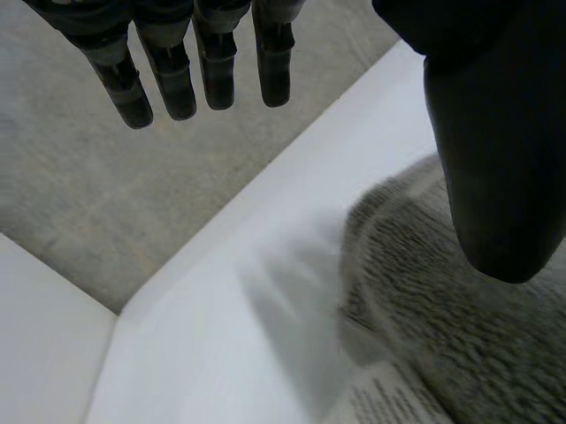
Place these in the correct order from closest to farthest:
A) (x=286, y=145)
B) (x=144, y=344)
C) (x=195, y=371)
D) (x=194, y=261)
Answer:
(x=195, y=371) → (x=144, y=344) → (x=194, y=261) → (x=286, y=145)

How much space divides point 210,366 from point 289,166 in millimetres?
287

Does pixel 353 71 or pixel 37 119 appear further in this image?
pixel 353 71

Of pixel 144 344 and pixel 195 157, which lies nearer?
pixel 144 344

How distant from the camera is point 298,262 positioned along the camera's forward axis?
0.899 ft

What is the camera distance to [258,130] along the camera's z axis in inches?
21.29

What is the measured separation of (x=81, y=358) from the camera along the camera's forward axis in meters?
0.397

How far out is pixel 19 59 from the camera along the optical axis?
17.11 inches

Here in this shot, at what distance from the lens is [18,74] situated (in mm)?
438

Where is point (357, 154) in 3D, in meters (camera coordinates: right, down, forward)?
(0.074, -0.061, 0.346)

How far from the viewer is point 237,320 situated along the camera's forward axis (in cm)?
27.4

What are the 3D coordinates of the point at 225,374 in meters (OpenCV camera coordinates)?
(-0.039, 0.108, 0.234)

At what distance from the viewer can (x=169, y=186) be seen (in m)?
0.522

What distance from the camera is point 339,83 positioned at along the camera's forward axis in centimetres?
56.0

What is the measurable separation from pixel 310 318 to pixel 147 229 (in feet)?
1.263

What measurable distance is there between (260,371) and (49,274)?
1.323 feet

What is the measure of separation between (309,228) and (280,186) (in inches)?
5.64

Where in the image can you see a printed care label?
(390, 402)
